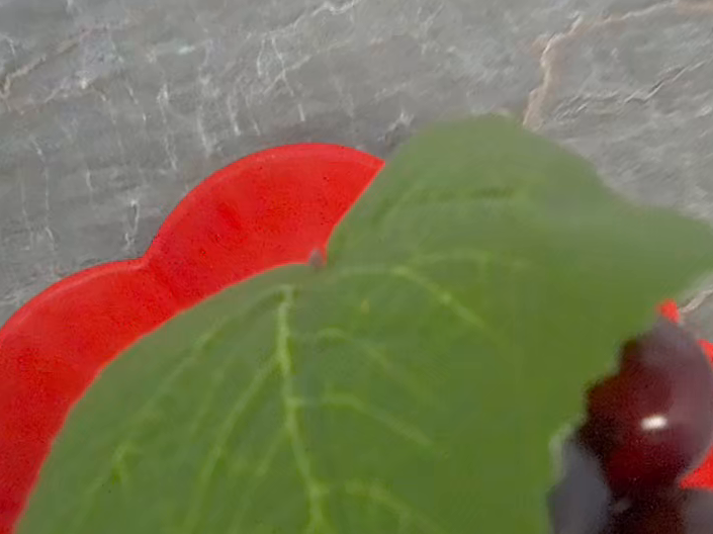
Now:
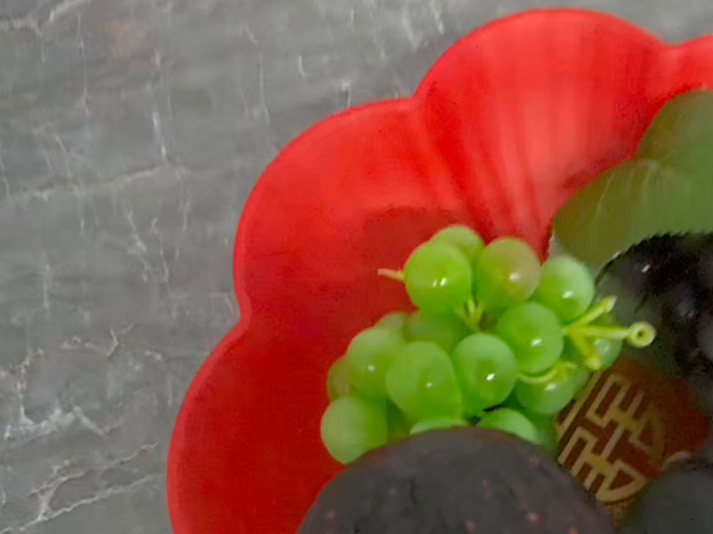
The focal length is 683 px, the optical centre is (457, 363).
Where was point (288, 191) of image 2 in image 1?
[13, 370]
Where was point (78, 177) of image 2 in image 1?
out of view
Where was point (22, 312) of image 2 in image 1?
out of view
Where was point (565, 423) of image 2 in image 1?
out of view
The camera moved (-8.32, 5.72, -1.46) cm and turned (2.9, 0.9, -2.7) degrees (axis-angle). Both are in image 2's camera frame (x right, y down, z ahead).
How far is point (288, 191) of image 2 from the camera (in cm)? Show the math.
In image 1: (13, 370)
Lens distortion: small, but non-square pixels can throw off triangulation
Depth: about 21.7 cm
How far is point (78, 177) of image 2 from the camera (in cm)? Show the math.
In image 1: out of view, so can't triangulate
Depth: about 27.6 cm
